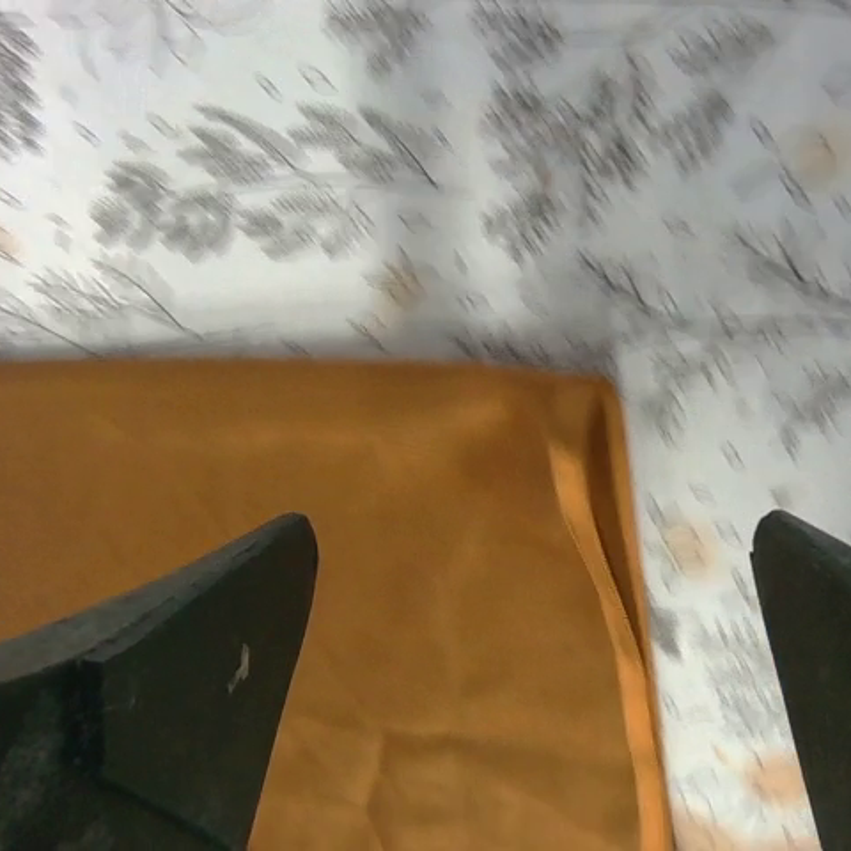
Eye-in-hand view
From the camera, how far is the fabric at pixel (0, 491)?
27.6 centimeters
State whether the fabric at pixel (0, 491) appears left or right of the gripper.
left
